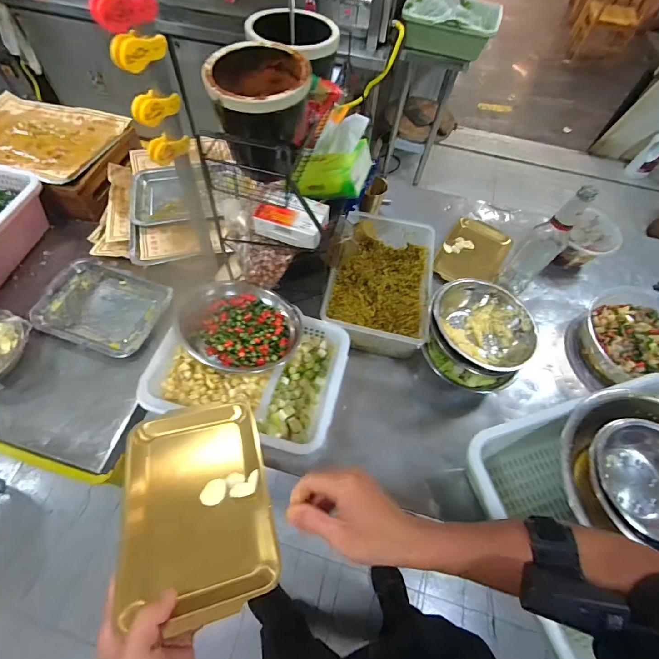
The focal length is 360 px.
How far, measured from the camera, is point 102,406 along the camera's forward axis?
0.650 m

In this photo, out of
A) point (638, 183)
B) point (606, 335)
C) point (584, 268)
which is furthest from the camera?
point (638, 183)

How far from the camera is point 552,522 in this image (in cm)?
34.1

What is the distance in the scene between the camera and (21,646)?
102.0 centimetres

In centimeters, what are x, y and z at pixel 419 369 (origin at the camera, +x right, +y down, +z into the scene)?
(17.4, 7.8, 71.3)

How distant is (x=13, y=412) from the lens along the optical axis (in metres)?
0.623

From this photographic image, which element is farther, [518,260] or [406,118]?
[406,118]

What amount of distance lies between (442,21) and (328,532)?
169.9 centimetres

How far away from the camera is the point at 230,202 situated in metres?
0.563

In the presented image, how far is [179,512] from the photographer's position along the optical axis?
37.0 centimetres

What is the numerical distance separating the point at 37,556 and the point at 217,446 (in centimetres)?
118.9

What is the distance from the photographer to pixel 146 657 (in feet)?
0.912

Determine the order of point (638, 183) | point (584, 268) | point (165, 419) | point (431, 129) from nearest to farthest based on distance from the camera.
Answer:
point (165, 419) < point (584, 268) < point (431, 129) < point (638, 183)

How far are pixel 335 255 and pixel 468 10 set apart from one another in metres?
1.448

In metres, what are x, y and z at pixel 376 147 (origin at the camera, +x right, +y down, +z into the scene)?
(0.260, -1.020, 2.014)

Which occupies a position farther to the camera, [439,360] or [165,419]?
[439,360]

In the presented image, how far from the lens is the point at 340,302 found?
2.462 ft

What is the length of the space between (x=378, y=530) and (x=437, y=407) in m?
0.380

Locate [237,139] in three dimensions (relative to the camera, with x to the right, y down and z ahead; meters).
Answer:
(-0.121, -0.249, 0.466)

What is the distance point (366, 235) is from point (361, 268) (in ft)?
0.613

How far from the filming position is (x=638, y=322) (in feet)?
2.363

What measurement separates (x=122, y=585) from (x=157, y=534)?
0.145ft

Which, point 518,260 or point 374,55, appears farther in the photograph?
point 374,55
